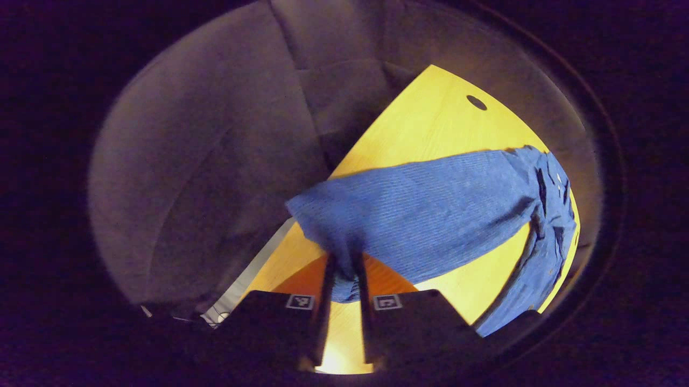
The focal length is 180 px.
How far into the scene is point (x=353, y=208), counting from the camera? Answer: 16.3 cm
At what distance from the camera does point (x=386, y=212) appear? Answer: 16.0 cm
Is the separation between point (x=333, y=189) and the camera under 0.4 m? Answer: yes
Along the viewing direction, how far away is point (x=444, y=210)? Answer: 15.9 cm
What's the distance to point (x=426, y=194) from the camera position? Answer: 16.5 cm
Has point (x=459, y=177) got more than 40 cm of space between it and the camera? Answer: no
